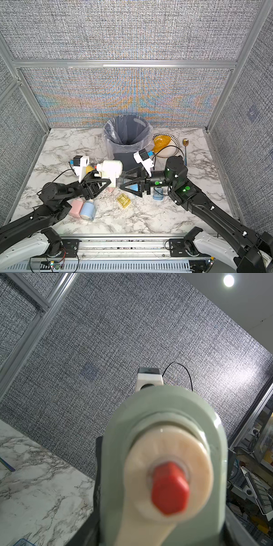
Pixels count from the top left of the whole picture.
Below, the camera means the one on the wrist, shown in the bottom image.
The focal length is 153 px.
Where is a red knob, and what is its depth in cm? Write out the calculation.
Pixel: (169, 488)
Edge pixels: (152, 487), (189, 490)
Apparent size = √((189 − 152)² + (490 − 487)²) = 37 px
Real size ≈ 1.3 cm
Distance = focal length × real size ÷ apparent size = 153 × 1.3 ÷ 37 = 5.4 cm
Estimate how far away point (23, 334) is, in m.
0.616
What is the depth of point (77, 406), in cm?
68.4
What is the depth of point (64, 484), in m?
0.519
